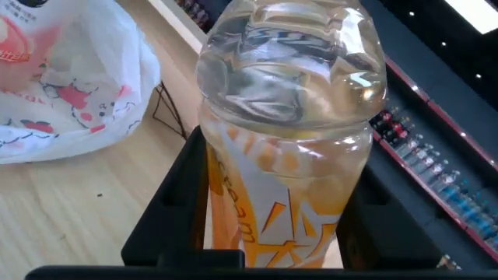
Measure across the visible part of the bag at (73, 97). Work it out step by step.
Actual size ≈ 13.0 cm
Endpoints: (40, 66), (119, 140)
Size in pixels = √((119 - 40)² + (140 - 66)²) = 108 px
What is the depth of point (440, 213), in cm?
161.1
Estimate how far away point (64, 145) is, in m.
0.259
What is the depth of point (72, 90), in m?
0.373
